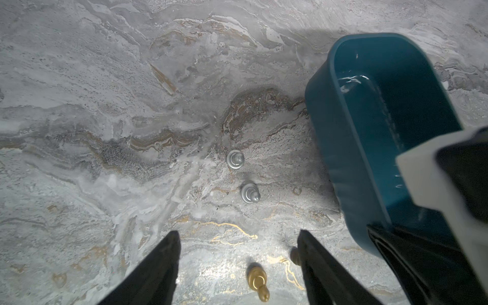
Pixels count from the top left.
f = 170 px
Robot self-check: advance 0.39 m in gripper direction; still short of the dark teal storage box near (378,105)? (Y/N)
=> N
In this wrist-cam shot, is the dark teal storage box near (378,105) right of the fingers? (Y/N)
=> Y
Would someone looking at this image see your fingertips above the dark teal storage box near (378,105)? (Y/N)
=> N
